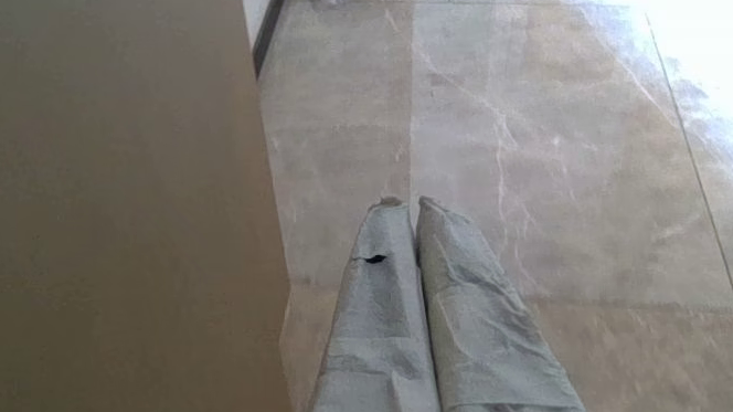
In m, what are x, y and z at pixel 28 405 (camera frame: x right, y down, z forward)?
(-0.120, 0.071, 0.249)

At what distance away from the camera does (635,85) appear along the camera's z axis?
1.346 m

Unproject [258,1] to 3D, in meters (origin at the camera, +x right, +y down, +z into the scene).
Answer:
(-0.208, -0.390, 1.420)

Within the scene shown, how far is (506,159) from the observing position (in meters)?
1.203

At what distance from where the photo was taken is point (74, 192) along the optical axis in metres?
0.284

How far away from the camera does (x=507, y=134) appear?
1.253 meters

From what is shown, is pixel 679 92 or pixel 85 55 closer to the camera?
pixel 85 55

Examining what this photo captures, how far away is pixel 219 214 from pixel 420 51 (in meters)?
1.041

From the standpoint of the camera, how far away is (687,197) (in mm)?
1127

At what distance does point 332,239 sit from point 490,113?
406 mm

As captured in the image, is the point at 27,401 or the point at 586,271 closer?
the point at 27,401

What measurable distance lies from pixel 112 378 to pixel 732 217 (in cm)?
102.0

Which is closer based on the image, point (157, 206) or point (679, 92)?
point (157, 206)

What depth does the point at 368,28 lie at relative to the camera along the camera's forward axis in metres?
1.520

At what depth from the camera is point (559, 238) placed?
1.070 meters

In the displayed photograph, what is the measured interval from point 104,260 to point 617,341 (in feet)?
2.539

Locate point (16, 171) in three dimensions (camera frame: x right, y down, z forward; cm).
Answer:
(-11.9, -1.1, 24.3)

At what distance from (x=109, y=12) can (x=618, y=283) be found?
2.785 ft

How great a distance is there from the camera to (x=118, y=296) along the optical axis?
12.78 inches

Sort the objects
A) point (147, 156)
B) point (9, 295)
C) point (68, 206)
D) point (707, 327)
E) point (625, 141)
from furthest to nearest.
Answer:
1. point (625, 141)
2. point (707, 327)
3. point (147, 156)
4. point (68, 206)
5. point (9, 295)

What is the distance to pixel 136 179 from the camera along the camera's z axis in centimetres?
34.5

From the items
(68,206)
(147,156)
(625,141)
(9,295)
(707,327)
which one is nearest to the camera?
(9,295)

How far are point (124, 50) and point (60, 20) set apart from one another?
57 mm
